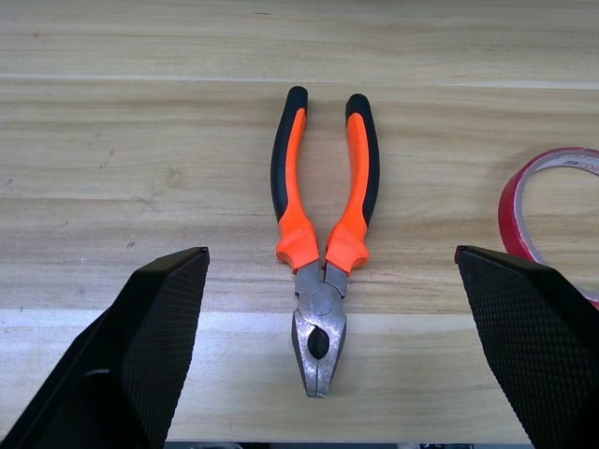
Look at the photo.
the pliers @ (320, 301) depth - 16.3 centimeters
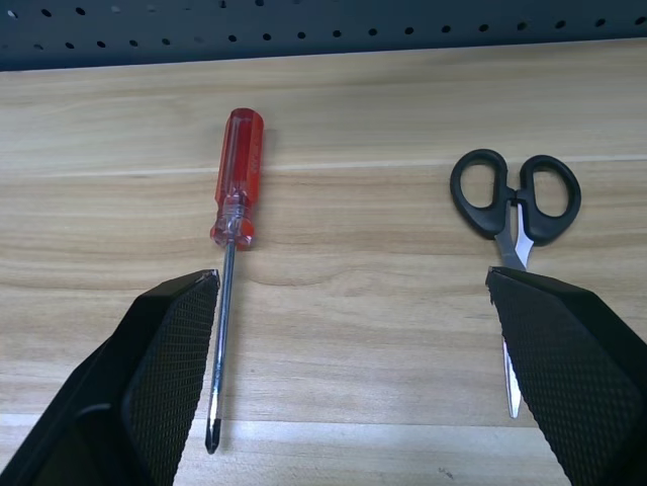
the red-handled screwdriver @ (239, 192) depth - 22.4 centimeters
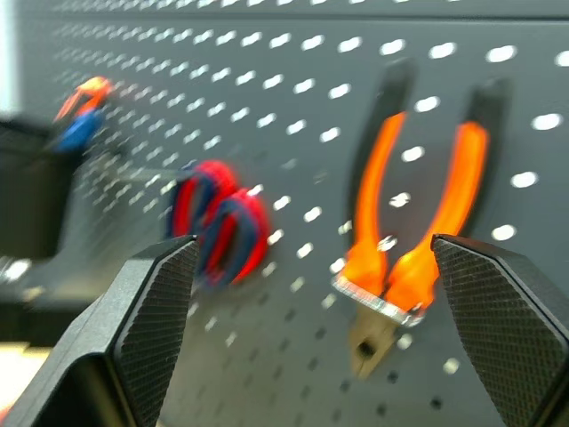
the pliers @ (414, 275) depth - 14.5 centimeters
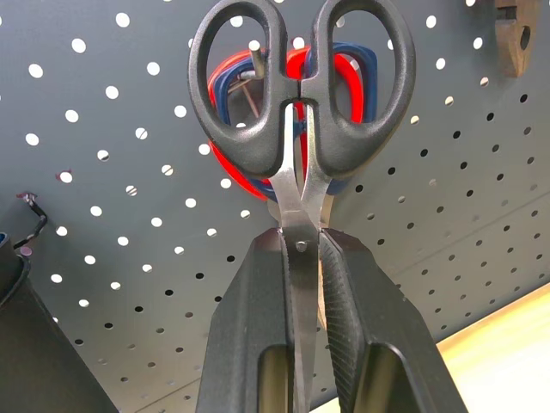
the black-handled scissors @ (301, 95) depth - 9.3 centimeters
